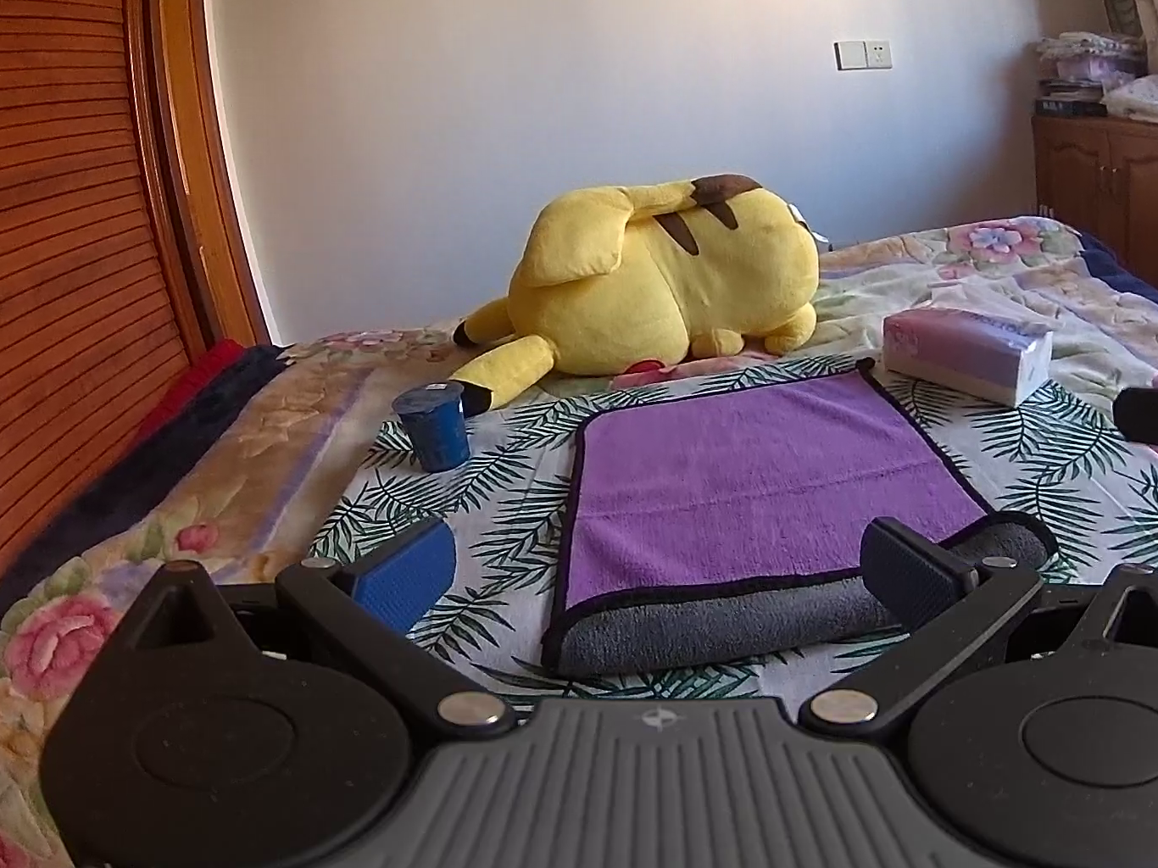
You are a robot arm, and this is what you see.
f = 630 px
The yellow plush toy — how wide is it in reality in centimeters?
Answer:
About 21.4 cm
Can u tell how long the blue cup is
Answer in centimeters.
Answer:
About 7.9 cm
Based on this photo, what's the distance between the tissue pack @ [970, 353] and the purple towel @ [765, 468] in centimeters?
Answer:
About 22.0 cm
Range to the leaf-print cloth in centimeters?
Answer:
About 45.1 cm
